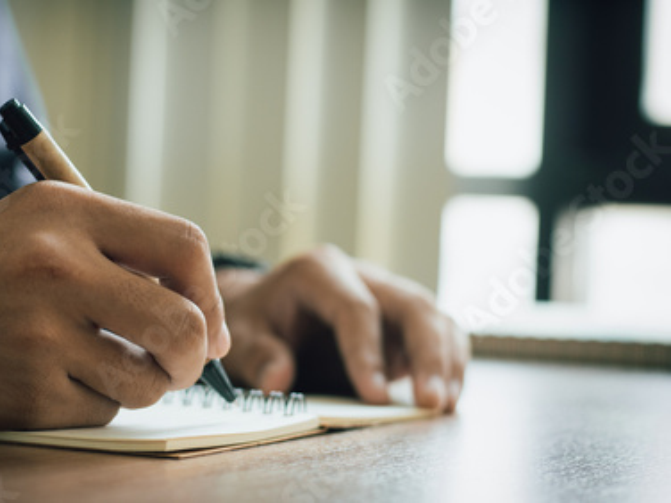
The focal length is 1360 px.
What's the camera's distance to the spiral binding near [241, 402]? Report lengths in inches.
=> ~21.7 in
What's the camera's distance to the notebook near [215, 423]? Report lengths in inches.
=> ~19.4 in
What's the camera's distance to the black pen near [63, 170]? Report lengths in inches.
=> ~19.1 in
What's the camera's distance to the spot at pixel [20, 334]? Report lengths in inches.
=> ~17.9 in
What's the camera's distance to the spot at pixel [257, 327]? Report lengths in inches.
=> ~28.3 in
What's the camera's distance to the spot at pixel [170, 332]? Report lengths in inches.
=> ~17.9 in
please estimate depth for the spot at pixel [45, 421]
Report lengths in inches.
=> ~18.3 in
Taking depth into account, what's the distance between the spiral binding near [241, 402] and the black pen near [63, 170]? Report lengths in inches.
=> ~5.1 in
